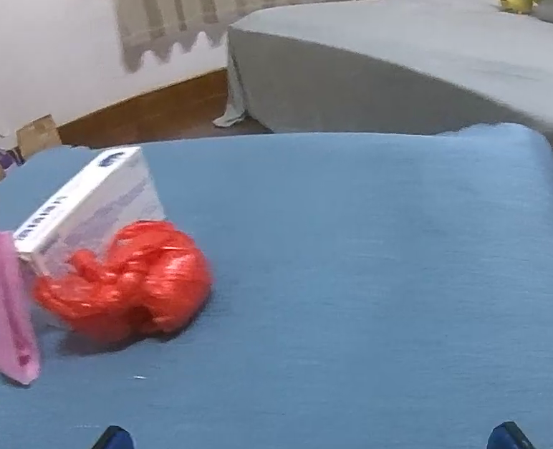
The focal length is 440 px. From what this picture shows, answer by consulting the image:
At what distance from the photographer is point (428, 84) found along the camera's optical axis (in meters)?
0.76

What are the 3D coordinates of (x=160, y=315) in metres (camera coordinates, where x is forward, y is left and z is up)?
(0.192, 0.053, -0.040)

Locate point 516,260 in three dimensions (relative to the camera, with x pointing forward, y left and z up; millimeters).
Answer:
(201, -122, -15)

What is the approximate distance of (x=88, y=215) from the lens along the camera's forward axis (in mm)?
223

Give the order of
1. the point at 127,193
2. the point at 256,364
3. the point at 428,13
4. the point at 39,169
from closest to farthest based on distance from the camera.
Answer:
the point at 256,364, the point at 127,193, the point at 39,169, the point at 428,13

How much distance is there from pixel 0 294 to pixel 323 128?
3.808ft

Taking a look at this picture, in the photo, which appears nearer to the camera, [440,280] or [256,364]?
[256,364]

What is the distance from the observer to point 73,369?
19.4 cm

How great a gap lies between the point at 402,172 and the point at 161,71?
7.355 feet

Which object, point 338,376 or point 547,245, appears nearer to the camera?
point 338,376

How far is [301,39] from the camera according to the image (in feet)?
4.04

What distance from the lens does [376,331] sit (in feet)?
0.59

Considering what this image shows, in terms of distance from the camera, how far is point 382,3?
1.66m

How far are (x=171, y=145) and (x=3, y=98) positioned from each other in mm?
2151

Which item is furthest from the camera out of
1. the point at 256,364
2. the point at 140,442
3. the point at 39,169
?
the point at 39,169

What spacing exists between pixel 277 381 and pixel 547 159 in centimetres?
28.8

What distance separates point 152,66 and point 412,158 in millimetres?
2228

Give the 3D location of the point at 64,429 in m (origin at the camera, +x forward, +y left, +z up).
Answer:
(0.164, 0.097, -0.086)

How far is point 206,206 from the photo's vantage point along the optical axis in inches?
11.63

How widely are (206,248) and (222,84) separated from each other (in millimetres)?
2268

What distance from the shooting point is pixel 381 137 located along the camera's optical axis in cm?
34.2

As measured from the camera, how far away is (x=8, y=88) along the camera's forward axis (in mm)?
1946

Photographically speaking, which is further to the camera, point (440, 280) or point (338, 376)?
point (440, 280)
